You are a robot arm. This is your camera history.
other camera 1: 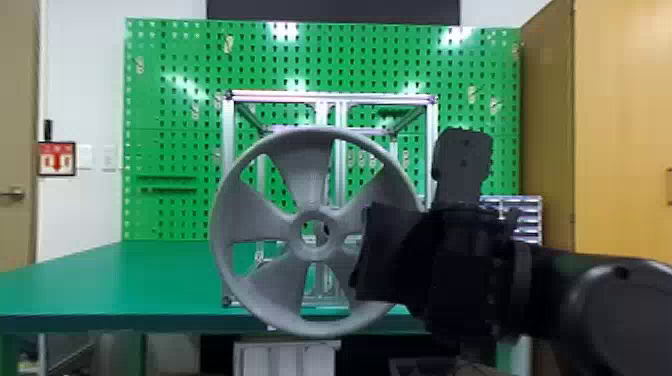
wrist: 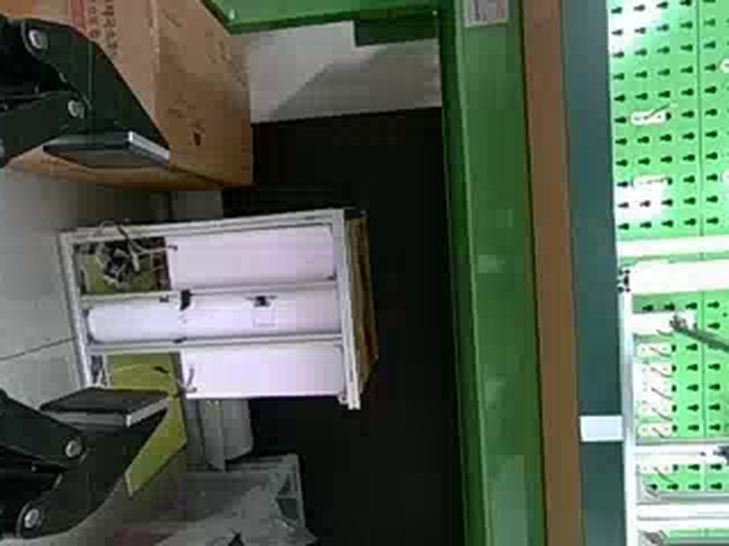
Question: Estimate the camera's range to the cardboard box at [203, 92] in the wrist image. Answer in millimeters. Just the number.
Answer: 916

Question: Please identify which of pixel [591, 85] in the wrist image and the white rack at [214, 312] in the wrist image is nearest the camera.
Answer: pixel [591, 85] in the wrist image

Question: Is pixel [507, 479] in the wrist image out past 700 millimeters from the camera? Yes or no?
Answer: no

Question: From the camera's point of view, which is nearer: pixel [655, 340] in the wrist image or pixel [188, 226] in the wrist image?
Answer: pixel [188, 226] in the wrist image

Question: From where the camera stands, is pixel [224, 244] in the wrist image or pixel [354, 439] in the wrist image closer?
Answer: pixel [224, 244] in the wrist image

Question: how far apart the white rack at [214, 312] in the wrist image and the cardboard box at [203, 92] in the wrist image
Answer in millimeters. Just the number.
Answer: 410

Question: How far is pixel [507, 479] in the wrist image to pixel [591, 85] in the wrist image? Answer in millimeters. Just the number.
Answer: 368

